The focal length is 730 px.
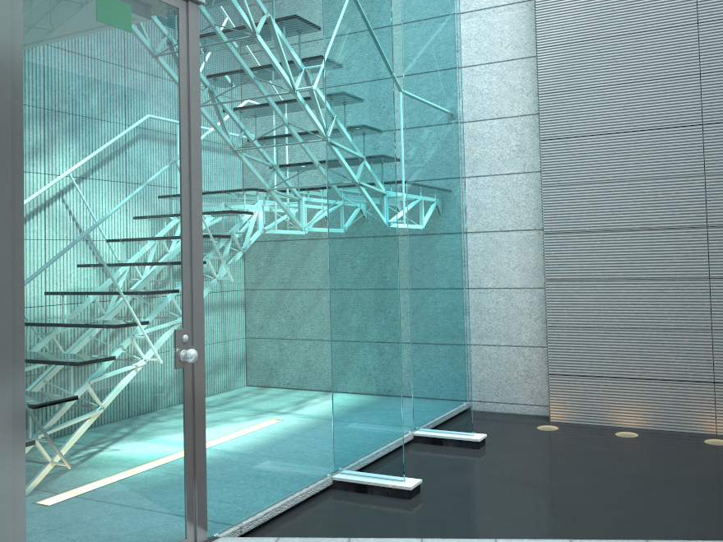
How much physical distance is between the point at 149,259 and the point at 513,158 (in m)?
3.20

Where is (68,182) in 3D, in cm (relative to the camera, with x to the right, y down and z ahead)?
(-90, -27, 226)

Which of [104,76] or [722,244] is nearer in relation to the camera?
[104,76]

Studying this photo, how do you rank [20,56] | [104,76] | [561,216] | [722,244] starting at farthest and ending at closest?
1. [561,216]
2. [722,244]
3. [104,76]
4. [20,56]

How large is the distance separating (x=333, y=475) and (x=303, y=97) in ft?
5.99

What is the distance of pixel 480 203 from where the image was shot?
5.21 metres

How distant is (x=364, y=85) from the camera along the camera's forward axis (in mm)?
3496

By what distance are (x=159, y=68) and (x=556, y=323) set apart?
10.4 ft

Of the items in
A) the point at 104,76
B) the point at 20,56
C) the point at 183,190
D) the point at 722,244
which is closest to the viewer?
the point at 20,56

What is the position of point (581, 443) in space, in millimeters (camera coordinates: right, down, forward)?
(1278, 998, 4268)

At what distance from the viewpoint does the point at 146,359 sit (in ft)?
8.35

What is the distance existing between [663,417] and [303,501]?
2389 mm

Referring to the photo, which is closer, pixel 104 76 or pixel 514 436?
pixel 104 76

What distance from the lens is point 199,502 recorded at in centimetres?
277

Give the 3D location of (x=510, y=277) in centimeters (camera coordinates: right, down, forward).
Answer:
(105, 5, 512)

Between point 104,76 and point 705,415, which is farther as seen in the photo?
point 705,415

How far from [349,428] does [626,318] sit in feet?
6.73

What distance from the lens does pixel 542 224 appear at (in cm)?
482

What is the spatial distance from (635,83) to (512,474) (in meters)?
2.53

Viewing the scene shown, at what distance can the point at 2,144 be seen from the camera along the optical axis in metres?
2.05

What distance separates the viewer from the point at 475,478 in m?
3.68

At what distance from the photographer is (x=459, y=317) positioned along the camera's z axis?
14.1ft

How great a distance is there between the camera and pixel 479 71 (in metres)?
5.18
